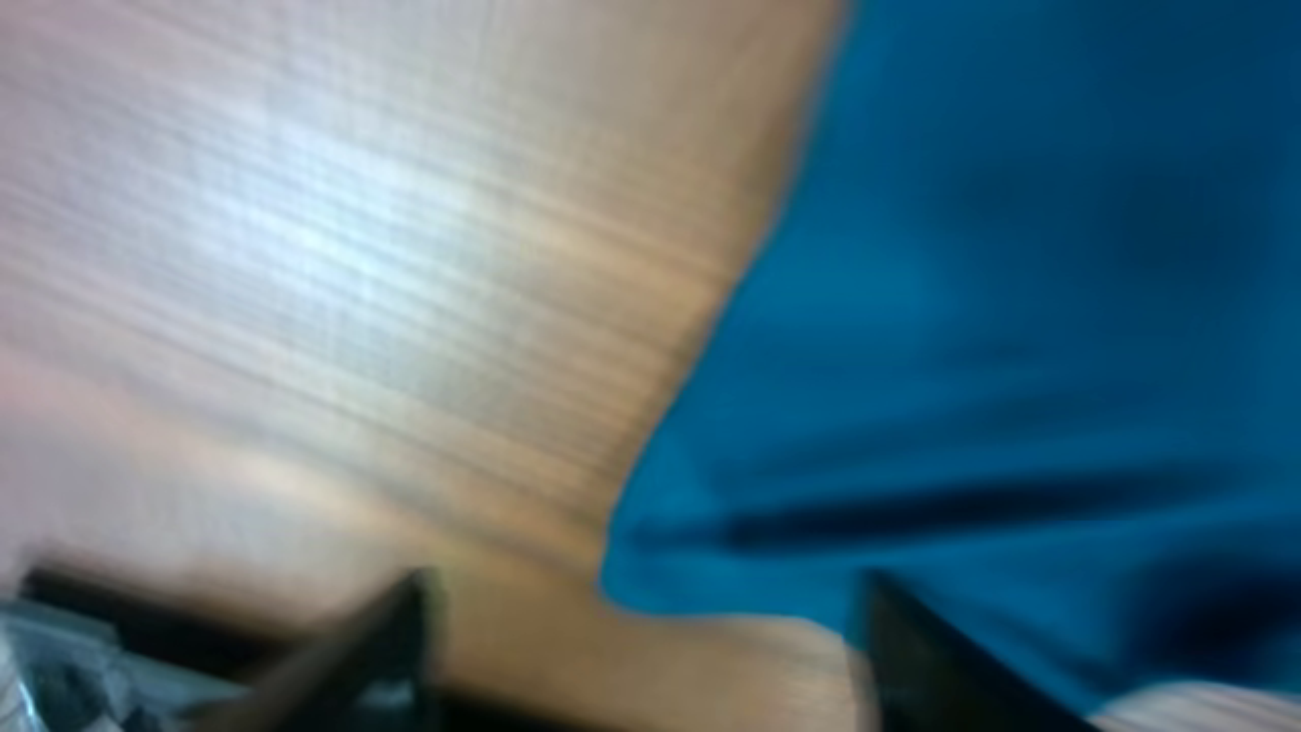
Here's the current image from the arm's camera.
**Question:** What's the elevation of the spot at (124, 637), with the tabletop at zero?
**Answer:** 1.6 cm.

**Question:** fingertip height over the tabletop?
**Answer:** 7.5 cm.

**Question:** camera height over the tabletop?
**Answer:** 13.3 cm.

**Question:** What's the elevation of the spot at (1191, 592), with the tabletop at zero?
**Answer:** 0.0 cm.

